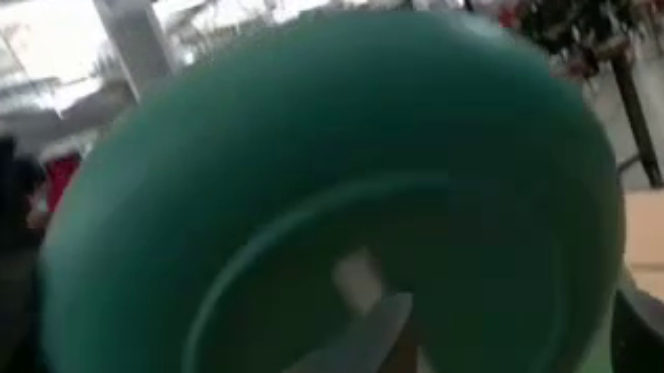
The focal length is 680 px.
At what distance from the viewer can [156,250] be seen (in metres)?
0.222

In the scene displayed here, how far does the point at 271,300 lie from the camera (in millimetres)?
233

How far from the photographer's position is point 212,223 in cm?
22.1

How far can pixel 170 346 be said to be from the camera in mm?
232

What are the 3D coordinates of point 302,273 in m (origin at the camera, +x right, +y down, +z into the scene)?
(-0.009, 0.029, 0.232)

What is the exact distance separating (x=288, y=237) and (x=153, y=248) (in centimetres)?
4.1

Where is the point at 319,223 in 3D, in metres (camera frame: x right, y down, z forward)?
(-0.003, 0.012, 0.226)

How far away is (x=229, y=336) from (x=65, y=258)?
0.197ft

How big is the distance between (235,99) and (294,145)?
2.4 cm

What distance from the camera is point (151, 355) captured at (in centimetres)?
23.3

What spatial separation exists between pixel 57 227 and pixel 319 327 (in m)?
0.096

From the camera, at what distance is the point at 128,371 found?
0.776 feet

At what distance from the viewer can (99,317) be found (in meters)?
0.233

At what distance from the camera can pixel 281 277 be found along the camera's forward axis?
23.1 centimetres

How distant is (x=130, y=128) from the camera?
235 mm

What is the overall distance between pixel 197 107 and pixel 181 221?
0.037 meters

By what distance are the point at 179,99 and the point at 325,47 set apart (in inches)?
2.00

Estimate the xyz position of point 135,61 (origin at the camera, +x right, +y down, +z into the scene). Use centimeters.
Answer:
(-73.1, -47.1, 278.2)
